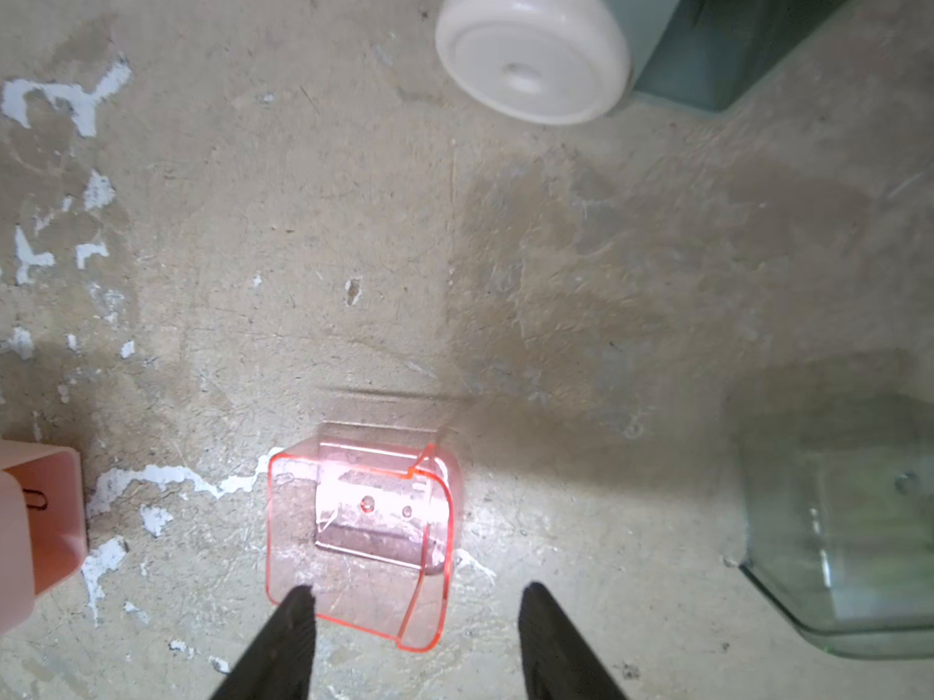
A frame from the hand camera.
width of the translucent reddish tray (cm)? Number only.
7.5
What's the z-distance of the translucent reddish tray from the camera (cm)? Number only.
16.1
